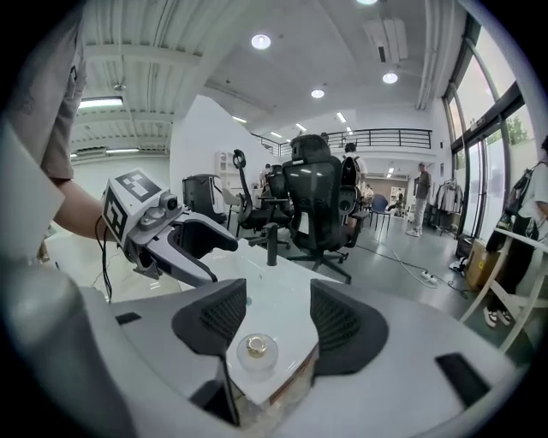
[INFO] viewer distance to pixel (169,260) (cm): 11
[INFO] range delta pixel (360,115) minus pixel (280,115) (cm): -167
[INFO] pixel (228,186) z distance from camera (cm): 377
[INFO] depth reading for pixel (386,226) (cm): 280
